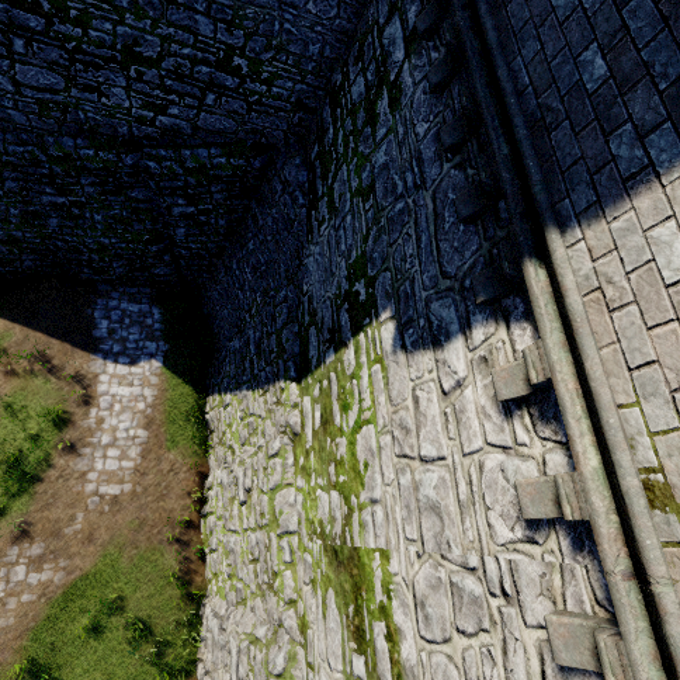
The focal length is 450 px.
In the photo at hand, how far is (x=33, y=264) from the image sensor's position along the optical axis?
13743mm

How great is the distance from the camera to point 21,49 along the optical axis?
8.58 meters

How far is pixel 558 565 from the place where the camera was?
3.72m

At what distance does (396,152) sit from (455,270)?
256 cm

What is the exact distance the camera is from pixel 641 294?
2660 mm

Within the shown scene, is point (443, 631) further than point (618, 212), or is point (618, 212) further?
point (443, 631)

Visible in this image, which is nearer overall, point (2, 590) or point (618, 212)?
point (618, 212)

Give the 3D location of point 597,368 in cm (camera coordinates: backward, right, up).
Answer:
(-286, 167, -18)

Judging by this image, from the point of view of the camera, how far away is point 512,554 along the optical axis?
4.19 metres

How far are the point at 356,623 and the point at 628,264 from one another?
257 inches

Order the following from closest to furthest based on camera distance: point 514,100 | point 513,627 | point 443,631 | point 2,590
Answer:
point 514,100, point 513,627, point 443,631, point 2,590

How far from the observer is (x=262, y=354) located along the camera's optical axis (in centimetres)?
1176

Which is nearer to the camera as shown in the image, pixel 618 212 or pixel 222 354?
pixel 618 212

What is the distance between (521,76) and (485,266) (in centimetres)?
179

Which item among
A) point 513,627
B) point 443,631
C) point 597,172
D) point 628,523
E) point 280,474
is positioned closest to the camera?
point 628,523

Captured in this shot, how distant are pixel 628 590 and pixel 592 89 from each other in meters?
3.31

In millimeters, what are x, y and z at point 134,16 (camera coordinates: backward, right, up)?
(-8089, -3773, 5968)

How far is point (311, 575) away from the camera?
347 inches

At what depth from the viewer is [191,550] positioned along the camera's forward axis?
13.2 meters

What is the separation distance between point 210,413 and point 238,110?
864 centimetres

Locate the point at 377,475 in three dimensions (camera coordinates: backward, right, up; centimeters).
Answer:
(-664, 55, -195)

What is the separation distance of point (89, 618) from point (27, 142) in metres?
11.7

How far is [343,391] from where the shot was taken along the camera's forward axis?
7.94 metres
